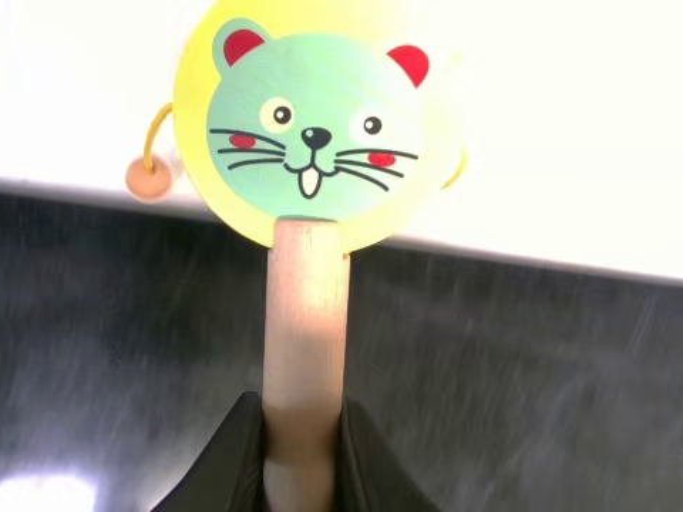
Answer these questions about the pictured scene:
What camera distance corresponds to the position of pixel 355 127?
0.08 m

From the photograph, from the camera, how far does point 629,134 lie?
20.9 centimetres

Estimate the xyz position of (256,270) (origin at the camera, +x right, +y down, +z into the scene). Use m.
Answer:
(-0.041, 0.007, 0.223)

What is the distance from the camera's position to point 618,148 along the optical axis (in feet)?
0.67

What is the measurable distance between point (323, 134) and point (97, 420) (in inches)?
6.77

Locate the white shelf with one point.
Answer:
[61,115]

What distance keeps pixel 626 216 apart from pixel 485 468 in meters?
0.15

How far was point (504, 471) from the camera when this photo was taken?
262 mm

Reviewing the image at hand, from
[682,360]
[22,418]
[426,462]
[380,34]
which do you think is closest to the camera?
[380,34]

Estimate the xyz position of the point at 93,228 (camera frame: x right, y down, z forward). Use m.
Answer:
(-0.110, -0.012, 0.197)

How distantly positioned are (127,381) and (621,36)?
10.37 inches

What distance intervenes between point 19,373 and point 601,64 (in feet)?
0.90

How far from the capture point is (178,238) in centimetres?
21.0

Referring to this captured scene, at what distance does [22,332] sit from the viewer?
0.18 metres

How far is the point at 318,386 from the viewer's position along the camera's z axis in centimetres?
8.4

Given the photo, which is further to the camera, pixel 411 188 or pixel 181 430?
pixel 181 430

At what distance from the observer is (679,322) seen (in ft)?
1.09

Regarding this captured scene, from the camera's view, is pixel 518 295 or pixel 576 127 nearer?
pixel 576 127
